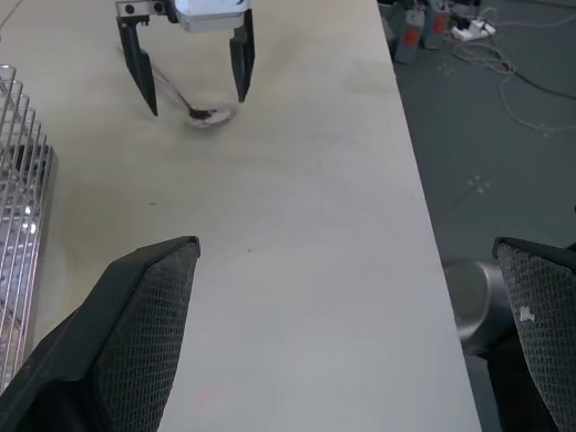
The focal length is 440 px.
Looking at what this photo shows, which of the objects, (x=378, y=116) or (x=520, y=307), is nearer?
(x=520, y=307)

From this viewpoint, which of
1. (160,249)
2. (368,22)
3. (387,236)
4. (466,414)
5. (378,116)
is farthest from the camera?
(368,22)

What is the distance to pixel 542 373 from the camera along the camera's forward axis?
82 mm

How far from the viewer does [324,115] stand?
397 mm

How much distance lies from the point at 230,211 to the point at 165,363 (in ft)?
0.787

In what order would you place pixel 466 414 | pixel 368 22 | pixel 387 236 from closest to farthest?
pixel 466 414 < pixel 387 236 < pixel 368 22

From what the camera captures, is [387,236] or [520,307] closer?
[520,307]

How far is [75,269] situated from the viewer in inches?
11.05

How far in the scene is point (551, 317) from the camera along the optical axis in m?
0.079

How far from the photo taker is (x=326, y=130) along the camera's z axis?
384 mm

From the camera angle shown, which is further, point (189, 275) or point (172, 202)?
point (172, 202)

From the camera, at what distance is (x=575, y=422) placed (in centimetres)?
7.2

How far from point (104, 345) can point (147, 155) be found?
0.303 metres

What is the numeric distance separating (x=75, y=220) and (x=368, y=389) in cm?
22.1

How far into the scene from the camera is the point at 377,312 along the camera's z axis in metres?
0.279

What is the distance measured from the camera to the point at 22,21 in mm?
445

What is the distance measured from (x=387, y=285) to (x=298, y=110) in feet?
0.612

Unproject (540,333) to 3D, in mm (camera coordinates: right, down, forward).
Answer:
(49, 23, 83)

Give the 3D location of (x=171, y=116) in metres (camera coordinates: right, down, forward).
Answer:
(-0.099, -0.084, 0.375)

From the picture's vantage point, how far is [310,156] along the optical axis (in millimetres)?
362

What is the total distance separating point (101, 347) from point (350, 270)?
0.246 m

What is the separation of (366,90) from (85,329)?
40.5cm

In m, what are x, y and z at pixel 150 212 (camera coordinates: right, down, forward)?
(-0.097, -0.003, 0.312)
